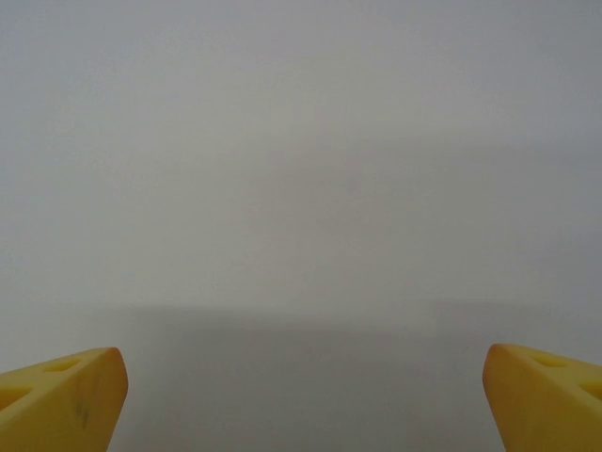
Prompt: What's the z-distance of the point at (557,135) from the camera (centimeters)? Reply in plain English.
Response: Along the camera's viewing axis, the point at (557,135) is 18cm out.

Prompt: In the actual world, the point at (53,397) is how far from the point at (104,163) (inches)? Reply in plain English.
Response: The Euclidean distance from the point at (53,397) to the point at (104,163) measures 5in.

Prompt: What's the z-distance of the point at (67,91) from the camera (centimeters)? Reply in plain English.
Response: The point at (67,91) appears at a camera distance of 20cm.

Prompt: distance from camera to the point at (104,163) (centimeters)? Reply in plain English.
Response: The distance from the camera to the point at (104,163) is 17cm.

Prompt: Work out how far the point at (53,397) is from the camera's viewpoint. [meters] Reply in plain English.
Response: The point at (53,397) has a depth from the camera of 0.07m.

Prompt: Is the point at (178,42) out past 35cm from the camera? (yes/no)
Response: No.

